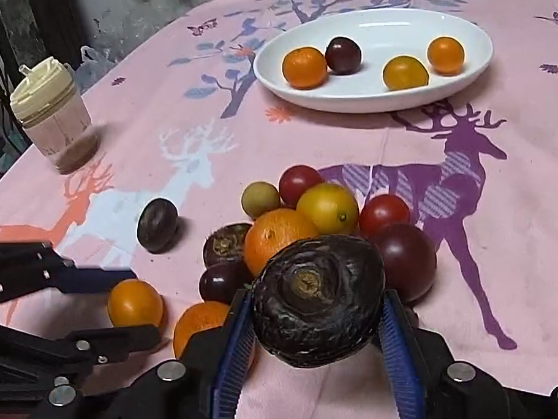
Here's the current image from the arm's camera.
With respect to the dark wrinkled fruit at (319, 300), where is the lidded cup in depth from the camera: farther or closer?
Farther.
So in this shot, is the lidded cup right or left of the dark wrinkled fruit at (319, 300)?
Left.
At a 71mm opening, is the dark wrinkled fruit at (319, 300) narrow enough for the gripper fingers?
Yes.
Tell me whether the dark wrinkled fruit at (319, 300) needs to go down or up in the image to reach the lidded cup.
Up.
